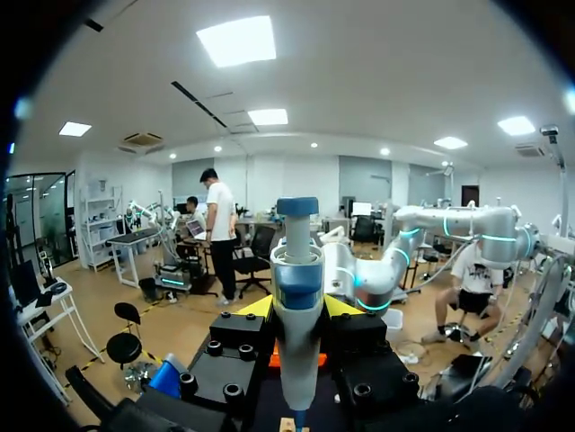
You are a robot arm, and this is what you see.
[request] i need the depth for the spot at <192, 333>
[A] 149 centimeters
[B] 362 centimeters
[C] 232 centimeters
[D] 96 centimeters
[reply] A
[request] How far away from the viewer does the spot at <246, 84> sit?
[A] 171 centimeters
[B] 78 centimeters
[C] 115 centimeters
[reply] A
[request] Estimate the camera's range to the spot at <181, 130>.
[A] 137 centimeters
[B] 66 centimeters
[C] 282 centimeters
[D] 32 centimeters
[reply] C
[request] So how far is the spot at <181, 130> from the spot at <192, 333>?
[A] 202 centimeters
[B] 557 centimeters
[C] 122 centimeters
[D] 336 centimeters
[reply] D
[request] Please identify which of the spot at <378, 148> and the spot at <190, 117> is nearest the camera.
[A] the spot at <190, 117>
[B] the spot at <378, 148>
[reply] A
[request] What's the camera's distance to the spot at <141, 158>?
[A] 196 centimeters
[B] 355 centimeters
[reply] B
[request] Work out how far the spot at <387, 146> is from the camera's viewpoint.
[A] 874 centimeters
[B] 378 centimeters
[C] 575 centimeters
[reply] B
[request] In three-dimensional space, how far apart are the spot at <246, 84> and the spot at <141, 158>?
[A] 260 centimeters
[B] 394 centimeters
[reply] B
